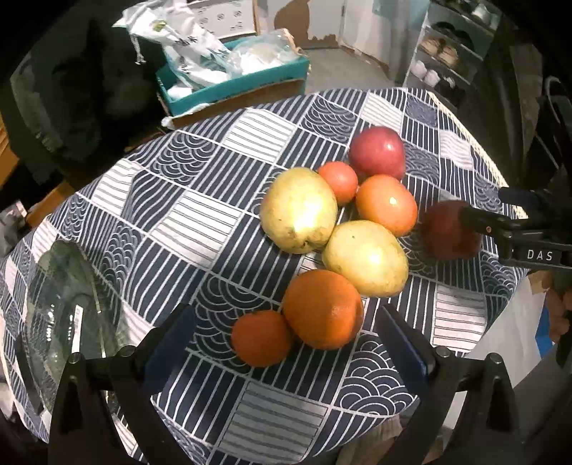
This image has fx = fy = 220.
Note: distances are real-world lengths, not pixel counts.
### Can you measure the point at <296, 72> to the point at <368, 157>?
about 389 mm

### So how far away from us is the point at <441, 328> in this picture?
about 159 mm

### How far off is the point at <237, 402> from whoever took this picture?
about 137 mm

### I'd like the distance from the camera to the point at <368, 157>.
about 203 mm

### Judging from the image, how far is the point at <348, 91> from the point at <237, 402>?
about 428 mm

### What's the depth of the point at <296, 72> in this frame?
about 416 mm

### distance from camera to the point at <348, 91>?
about 289 mm

